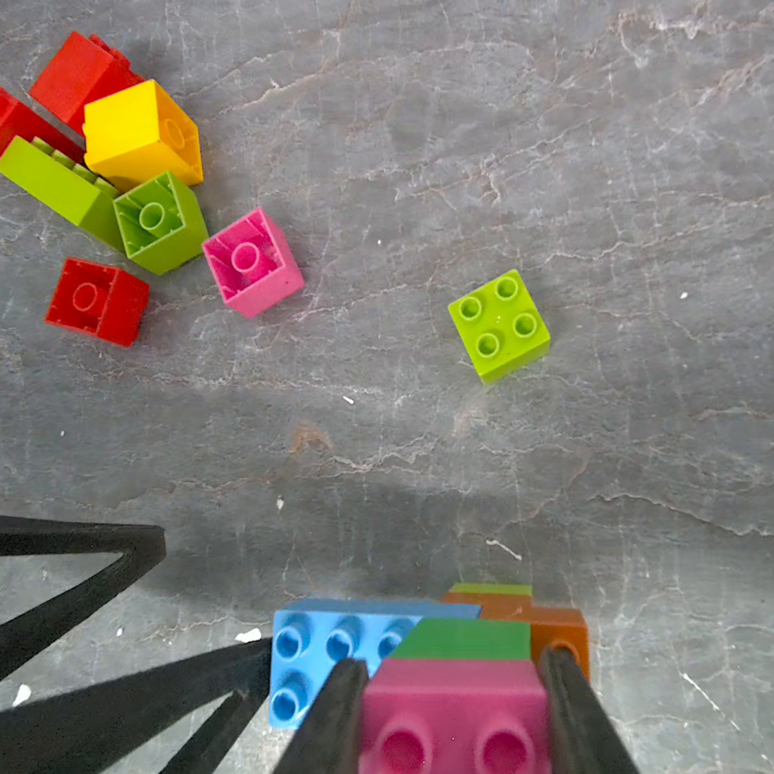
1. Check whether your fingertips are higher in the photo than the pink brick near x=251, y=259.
No.
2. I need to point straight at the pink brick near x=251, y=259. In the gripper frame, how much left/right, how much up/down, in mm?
It's 95mm to the left and 43mm up in the gripper's frame.
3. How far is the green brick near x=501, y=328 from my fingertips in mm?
I'd put it at 128mm.
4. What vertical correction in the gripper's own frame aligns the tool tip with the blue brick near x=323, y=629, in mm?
The up/down move of the end effector in its own frame that lines it up with the blue brick near x=323, y=629 is 35mm down.
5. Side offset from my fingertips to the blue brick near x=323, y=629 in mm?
That's 40mm to the left.
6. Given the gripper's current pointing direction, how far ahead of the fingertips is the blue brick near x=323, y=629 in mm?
40mm in the pointing direction.
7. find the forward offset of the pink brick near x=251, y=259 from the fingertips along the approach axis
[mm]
About 166mm, forward only.
